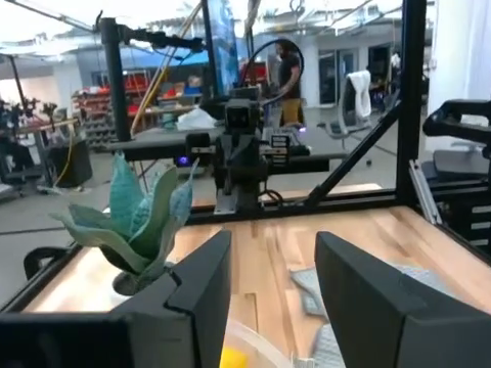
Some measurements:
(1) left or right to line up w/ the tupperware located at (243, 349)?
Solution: left
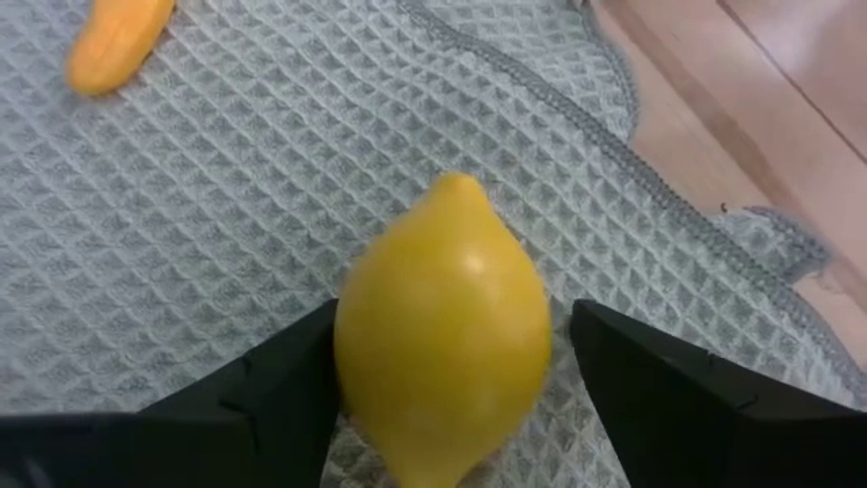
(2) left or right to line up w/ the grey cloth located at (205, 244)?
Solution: left
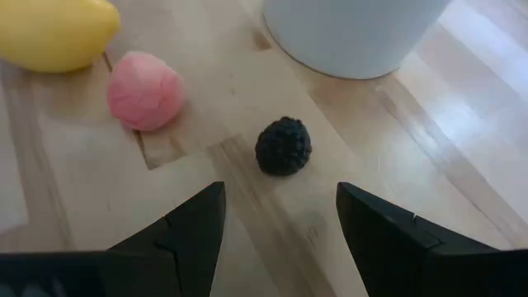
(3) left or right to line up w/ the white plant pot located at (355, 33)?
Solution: right
